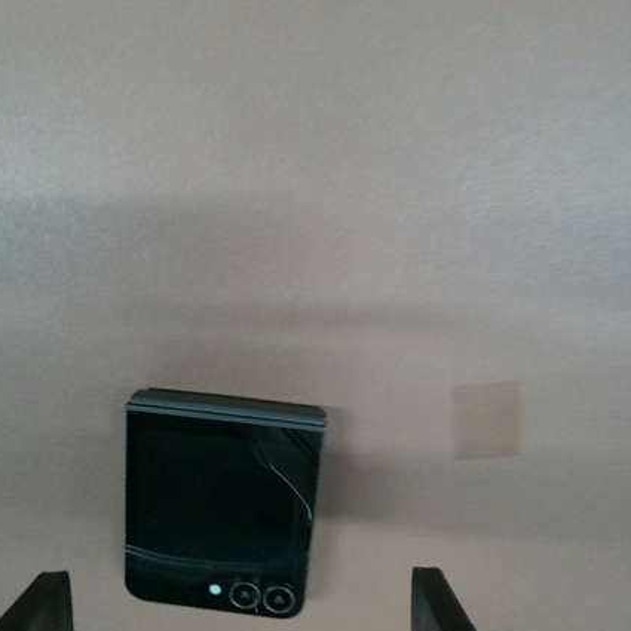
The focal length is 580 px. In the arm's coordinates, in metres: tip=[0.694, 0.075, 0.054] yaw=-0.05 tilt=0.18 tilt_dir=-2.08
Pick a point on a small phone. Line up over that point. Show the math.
Small phone: at (221, 468)
Where the gripper would land: (263, 500)
Error right in the picture ≈ -0.015 m
Error up in the picture ≈ 0.012 m
Picture right, in the arm's axes = (cos(yaw), sin(yaw)) = (cos(-0.05), sin(-0.05)) = (0.999, -0.050)
Picture up, in the arm's axes = (-sin(yaw), cos(yaw)) = (0.050, 0.999)
Move = error right × picture right + error up × picture up = -0.015 × (0.999, -0.050) + 0.012 × (0.050, 0.999) = (-0.014, 0.013) m
Target = tip + move = (0.694, 0.075) + (-0.014, 0.013) = (0.680, 0.088) m
Distance to move = √((-0.014)² + 0.013²) = 0.019 m
Lined up before moving (within 0.02 m)? 0.019 < 0.02, so yes
